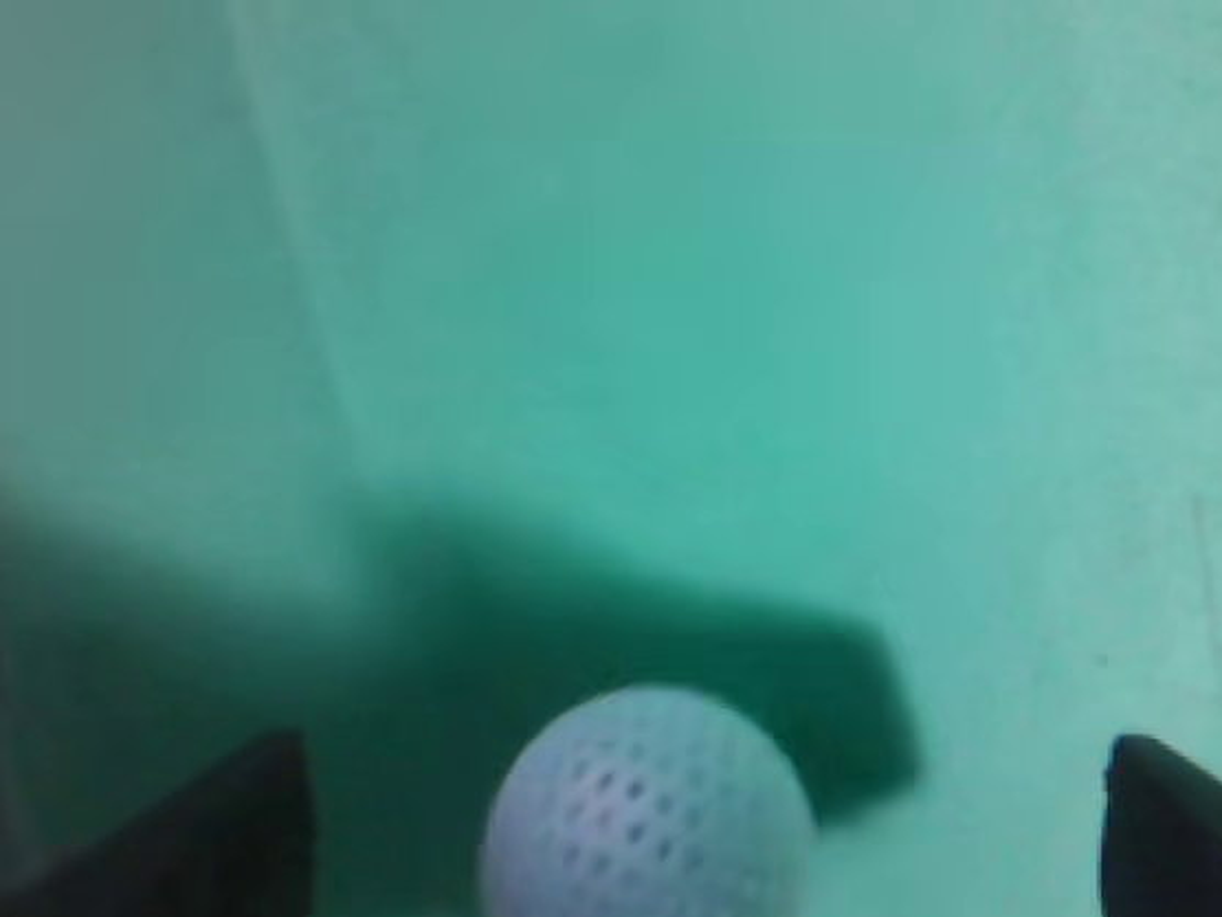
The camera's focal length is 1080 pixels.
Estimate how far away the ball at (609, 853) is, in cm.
12.4
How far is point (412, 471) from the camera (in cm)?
15.6
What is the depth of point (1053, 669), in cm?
15.2
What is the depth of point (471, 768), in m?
0.154
